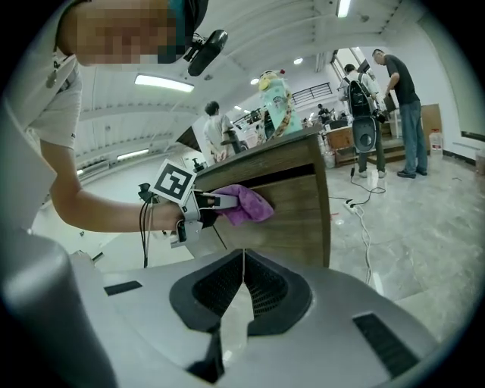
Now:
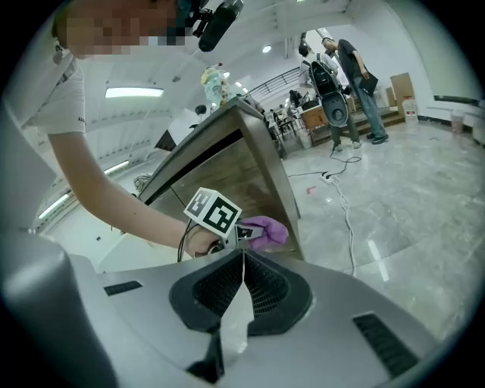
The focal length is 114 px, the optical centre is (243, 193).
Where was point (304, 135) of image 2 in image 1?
[328, 154]
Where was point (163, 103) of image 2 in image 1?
[191, 99]
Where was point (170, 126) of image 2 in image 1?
[194, 123]
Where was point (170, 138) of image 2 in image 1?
[192, 134]
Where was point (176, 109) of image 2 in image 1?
[203, 108]
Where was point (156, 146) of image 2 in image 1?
[177, 140]
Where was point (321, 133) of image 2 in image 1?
[346, 155]
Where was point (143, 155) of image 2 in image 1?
[164, 147]
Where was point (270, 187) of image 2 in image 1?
[323, 232]
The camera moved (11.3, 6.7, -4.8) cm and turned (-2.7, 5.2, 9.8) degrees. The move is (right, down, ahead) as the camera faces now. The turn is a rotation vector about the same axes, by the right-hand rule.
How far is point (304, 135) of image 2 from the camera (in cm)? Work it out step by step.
Same point in image 1: (328, 154)
Lens distortion: too large to triangulate
Depth by eye: about 213.0 cm
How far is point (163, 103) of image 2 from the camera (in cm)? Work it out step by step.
Same point in image 1: (191, 99)
Lens distortion: too large to triangulate
Depth by eye: about 225.8 cm
